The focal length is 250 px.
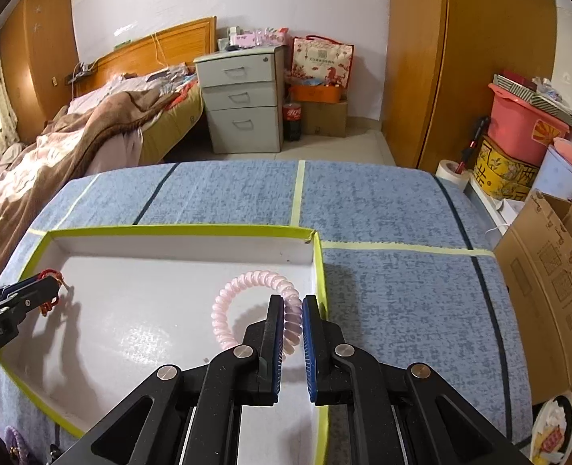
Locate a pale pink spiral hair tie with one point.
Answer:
[228,309]

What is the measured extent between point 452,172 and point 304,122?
2.946 ft

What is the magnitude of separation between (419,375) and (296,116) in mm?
1389

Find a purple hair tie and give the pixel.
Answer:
[15, 439]

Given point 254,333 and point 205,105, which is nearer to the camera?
point 254,333

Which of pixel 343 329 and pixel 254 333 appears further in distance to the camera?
pixel 343 329

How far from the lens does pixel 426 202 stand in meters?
0.209

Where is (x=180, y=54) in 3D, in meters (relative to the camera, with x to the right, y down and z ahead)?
(-0.681, -1.147, 1.171)

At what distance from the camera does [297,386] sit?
0.114 metres

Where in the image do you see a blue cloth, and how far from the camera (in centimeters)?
[392, 213], 20.0 centimeters

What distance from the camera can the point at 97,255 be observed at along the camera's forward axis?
0.180 metres

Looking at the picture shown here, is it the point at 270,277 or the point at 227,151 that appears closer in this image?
the point at 270,277

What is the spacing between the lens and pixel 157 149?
850mm

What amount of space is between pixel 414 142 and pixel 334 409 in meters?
0.986

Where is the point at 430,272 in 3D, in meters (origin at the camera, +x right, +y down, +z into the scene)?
(0.106, 0.029, 0.157)

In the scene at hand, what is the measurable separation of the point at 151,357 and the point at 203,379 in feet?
0.298

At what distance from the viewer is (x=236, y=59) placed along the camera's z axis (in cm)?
91.0

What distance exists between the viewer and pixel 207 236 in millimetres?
160

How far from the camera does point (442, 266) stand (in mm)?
160

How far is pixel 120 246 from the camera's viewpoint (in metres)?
0.171
